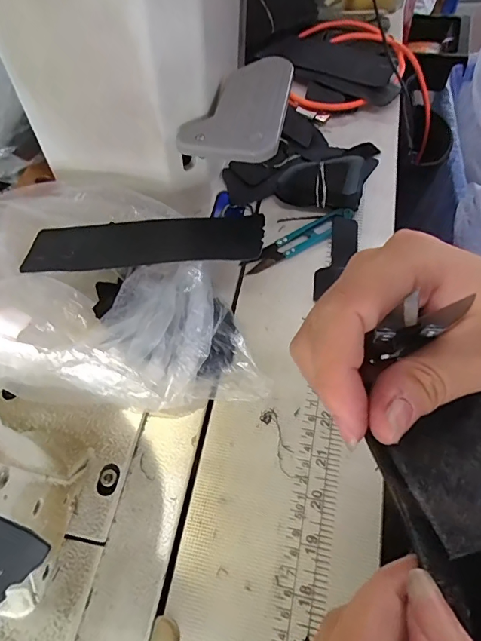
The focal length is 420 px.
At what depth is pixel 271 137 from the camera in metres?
0.287

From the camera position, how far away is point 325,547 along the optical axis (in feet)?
0.798

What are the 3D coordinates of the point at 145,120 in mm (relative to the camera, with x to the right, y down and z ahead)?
(-65, -136, 286)

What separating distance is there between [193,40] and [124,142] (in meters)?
0.081

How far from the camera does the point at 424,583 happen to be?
4.43 inches

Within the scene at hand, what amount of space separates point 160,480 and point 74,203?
8.47 inches

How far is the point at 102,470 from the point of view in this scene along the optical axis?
0.263m

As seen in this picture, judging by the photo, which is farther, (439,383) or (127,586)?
(127,586)

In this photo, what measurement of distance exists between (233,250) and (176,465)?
0.151 metres

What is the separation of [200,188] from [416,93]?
0.307 metres

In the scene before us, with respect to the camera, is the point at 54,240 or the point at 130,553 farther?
the point at 54,240

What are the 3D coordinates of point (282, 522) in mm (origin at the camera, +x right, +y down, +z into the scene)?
(25, 121, 253)

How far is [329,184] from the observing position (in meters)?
0.342

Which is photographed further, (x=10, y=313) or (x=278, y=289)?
(x=278, y=289)

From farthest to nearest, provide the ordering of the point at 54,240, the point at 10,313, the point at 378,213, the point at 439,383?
the point at 378,213 > the point at 54,240 > the point at 10,313 > the point at 439,383

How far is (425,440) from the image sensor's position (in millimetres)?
142

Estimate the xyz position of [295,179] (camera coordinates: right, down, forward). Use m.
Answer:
(0.046, -0.119, 0.353)

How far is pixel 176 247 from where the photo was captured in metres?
0.302

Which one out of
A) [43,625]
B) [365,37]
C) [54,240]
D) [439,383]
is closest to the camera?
[439,383]

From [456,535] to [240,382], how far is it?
0.188 metres

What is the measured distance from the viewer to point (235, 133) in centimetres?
29.0

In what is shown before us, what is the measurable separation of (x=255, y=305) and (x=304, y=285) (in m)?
0.044

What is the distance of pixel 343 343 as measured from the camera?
0.429 feet
